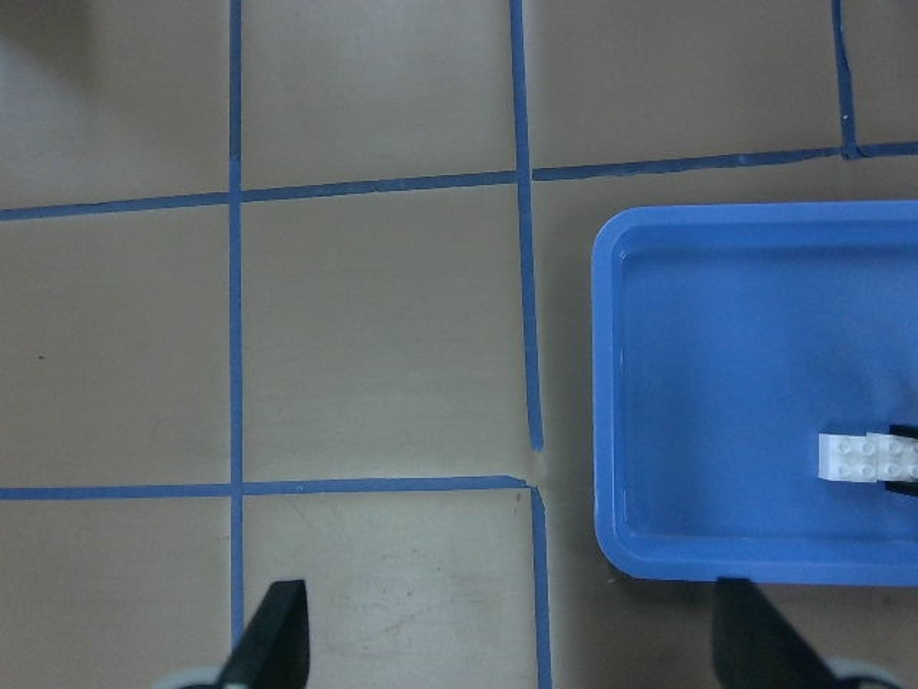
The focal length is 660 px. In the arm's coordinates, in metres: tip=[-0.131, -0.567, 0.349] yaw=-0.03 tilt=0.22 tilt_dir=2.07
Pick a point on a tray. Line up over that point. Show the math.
Tray: at (756, 326)
Going straight down, the gripper lands at: (533, 460)
Offset right in the image ≈ 0.170 m
Offset up in the image ≈ 0.098 m
Image right, in the arm's axes = (cos(yaw), sin(yaw)) = (cos(-0.03), sin(-0.03)) = (1.000, -0.030)
Image up, in the arm's axes = (-sin(yaw), cos(yaw)) = (0.030, 1.000)
Move = offset right × image right + offset up × image up = 0.170 × (1.000, -0.030) + 0.098 × (0.030, 1.000) = (0.173, 0.093) m
Target = tip + move = (-0.131, -0.567) + (0.173, 0.093) = (0.042, -0.474) m
Distance to move = √(0.173² + 0.093²) = 0.196 m
Lined up before moving (within 0.02 m)? 0.196 ≥ 0.02, so no
